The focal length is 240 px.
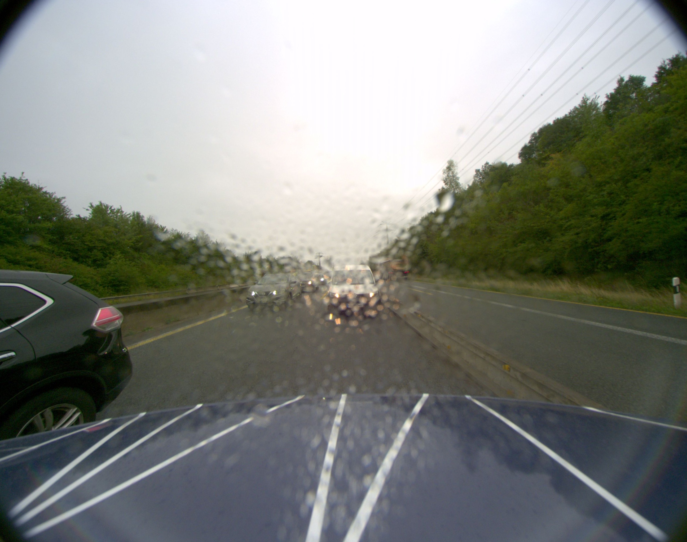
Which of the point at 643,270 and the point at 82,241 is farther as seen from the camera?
the point at 82,241

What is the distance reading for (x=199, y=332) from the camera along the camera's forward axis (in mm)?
7267

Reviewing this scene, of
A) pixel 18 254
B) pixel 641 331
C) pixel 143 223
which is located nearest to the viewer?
pixel 641 331

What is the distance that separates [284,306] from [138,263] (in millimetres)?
40443

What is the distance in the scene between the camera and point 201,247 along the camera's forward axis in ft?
176

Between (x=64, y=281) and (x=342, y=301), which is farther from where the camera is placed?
(x=64, y=281)

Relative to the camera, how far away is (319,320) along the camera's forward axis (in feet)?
27.2

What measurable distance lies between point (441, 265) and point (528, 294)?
66.2 ft

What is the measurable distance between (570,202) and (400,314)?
17.2 metres

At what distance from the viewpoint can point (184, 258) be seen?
47724mm

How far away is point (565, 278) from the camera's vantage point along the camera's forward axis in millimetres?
14147

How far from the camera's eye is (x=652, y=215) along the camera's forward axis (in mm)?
9582

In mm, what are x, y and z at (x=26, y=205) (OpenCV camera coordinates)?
(-34057, -7263, 25806)

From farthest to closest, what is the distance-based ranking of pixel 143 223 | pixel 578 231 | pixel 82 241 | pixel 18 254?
pixel 143 223
pixel 82 241
pixel 18 254
pixel 578 231

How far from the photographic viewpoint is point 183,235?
167 feet

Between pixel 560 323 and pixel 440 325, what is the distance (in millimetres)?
3279

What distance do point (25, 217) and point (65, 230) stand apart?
6.78 m

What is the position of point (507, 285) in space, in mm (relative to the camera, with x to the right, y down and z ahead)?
(10330, 780, 15334)

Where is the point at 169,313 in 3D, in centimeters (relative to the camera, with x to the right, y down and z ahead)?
(-613, 140, 842)

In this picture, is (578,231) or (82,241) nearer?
(578,231)

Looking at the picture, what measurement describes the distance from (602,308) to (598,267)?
237 inches

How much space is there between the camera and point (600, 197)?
13.1 m

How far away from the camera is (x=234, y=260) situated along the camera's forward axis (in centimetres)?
7465
